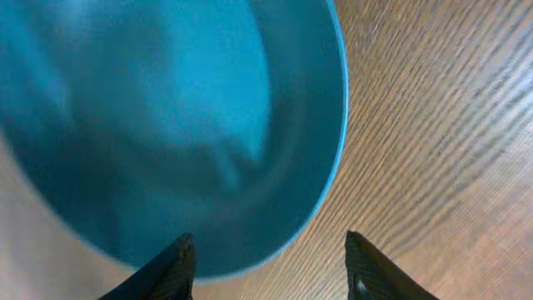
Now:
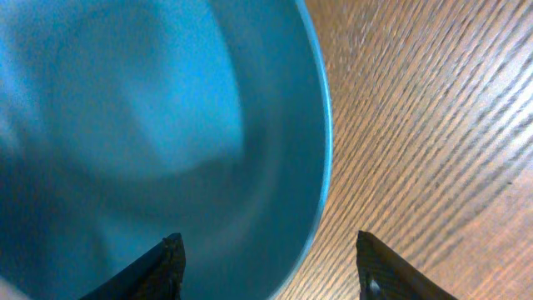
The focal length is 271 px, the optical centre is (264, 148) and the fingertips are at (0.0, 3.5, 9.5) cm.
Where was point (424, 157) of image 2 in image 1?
[427, 128]
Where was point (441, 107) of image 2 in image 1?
[443, 84]
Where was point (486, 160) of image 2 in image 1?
[483, 131]
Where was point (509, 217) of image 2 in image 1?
[502, 181]
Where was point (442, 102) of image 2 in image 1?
[444, 80]
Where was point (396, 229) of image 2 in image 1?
[402, 193]
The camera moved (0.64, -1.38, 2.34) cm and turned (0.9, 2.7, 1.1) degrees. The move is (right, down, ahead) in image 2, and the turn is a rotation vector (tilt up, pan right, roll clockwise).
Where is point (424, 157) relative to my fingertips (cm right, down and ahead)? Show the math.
In image 1: (427, 128)
Lens distortion: small
Without the rotation = (427, 128) rotated by (-0.9, -2.7, -1.1) degrees = (410, 130)
Disparity in y = 130 - 157 = -27 px
Pixels from centre = 130 - 148 = -18 px
Depth = (focal length · move down - pixels from centre · move ahead) / disparity = (271 · (-1.38) - (-18) · 2.34) / (-27) = (-373.98 - (-42.12)) / (-27) = -331.86 / (-27) = 12.3 cm
Right of the camera = (x - centre x) · depth / focal length = (424 - 264) · 12.3 / 271 = 7.3 cm
Down from the camera = (y - centre y) · depth / focal length = (157 - 148) · 12.3 / 271 = 0.4 cm
From the fingertips = (right, down, depth) - fingertips = (7.3, 0.4, 12.3) - (0.0, 3.5, 9.5) = (7.3, -3.1, 2.8) cm
Between the fingers? no
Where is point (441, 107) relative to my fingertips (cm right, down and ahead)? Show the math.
In image 1: (443, 84)
Lens distortion: small
Without the rotation = (443, 84) rotated by (-0.9, -2.7, -1.1) degrees = (423, 87)
Disparity in y = 87 - 107 = -20 px
Pixels from centre = 87 - 148 = -61 px
Depth = (focal length · move down - pixels from centre · move ahead) / disparity = (271 · (-1.38) - (-61) · 2.34) / (-20) = (-373.98 - (-142.74)) / (-20) = -231.24 / (-20) = 11.6 cm
Right of the camera = (x - centre x) · depth / focal length = (441 - 264) · 11.6 / 271 = 7.6 cm
Down from the camera = (y - centre y) · depth / focal length = (107 - 148) · 11.6 / 271 = -1.8 cm
From the fingertips = (right, down, depth) - fingertips = (7.6, -1.8, 11.6) - (0.0, 3.5, 9.5) = (7.6, -5.3, 2.1) cm
Between the fingers? no
